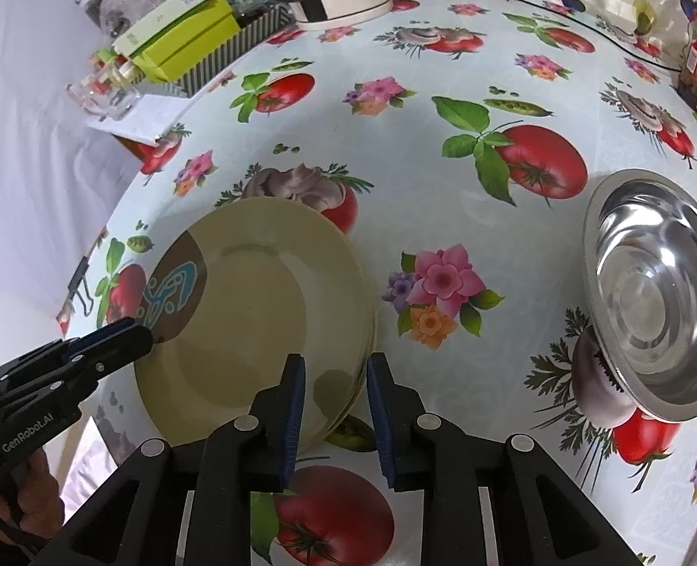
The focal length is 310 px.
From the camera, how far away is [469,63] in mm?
217

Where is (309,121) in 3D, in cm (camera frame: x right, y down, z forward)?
(-3.1, -13.5, 23.5)

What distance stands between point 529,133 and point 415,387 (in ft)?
0.610

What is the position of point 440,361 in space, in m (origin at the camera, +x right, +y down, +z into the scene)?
(0.045, 0.038, 0.144)

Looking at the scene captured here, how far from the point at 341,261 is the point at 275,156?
13.9 cm

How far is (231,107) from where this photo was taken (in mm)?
286

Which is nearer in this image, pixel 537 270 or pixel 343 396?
pixel 343 396

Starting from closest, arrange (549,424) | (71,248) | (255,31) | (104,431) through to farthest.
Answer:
1. (549,424)
2. (104,431)
3. (255,31)
4. (71,248)

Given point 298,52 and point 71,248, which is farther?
point 71,248

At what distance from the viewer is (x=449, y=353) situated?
0.472 feet

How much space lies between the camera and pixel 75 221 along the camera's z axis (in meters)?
0.743

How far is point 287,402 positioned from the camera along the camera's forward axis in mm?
86

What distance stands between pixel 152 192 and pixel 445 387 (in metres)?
0.324

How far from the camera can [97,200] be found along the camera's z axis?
30.99 inches

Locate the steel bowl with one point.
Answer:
(660, 292)

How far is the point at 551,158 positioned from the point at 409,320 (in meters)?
0.147

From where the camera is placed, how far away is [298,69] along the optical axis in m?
0.279

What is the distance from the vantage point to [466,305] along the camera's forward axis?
150 mm
